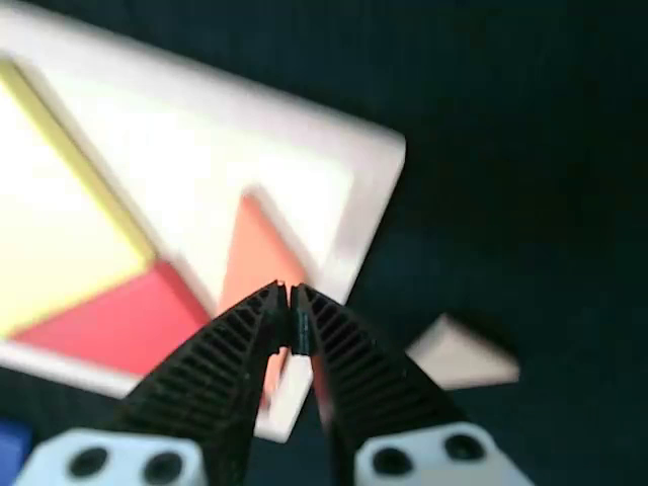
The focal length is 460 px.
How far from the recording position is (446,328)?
155 mm

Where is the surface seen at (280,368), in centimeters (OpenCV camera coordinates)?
(-1.4, 4.9, 17.2)

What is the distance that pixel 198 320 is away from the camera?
0.162 meters

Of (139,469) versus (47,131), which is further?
(47,131)

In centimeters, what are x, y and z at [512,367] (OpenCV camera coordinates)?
(6.8, 4.6, 16.1)

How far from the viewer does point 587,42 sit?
11.8 centimetres

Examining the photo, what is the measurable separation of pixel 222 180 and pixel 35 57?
0.191 feet

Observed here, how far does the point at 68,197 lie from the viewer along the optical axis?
0.466 feet

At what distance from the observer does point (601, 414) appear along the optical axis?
183mm

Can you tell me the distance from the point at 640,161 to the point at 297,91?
0.101 meters

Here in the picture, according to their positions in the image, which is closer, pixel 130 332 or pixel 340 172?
pixel 340 172

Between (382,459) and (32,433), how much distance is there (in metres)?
0.190

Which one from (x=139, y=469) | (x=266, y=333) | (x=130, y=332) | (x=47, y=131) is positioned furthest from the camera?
(x=130, y=332)

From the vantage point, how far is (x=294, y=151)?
13.4 centimetres

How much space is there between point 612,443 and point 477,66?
169mm

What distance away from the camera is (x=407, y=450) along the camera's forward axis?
75mm

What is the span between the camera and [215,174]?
5.46 inches
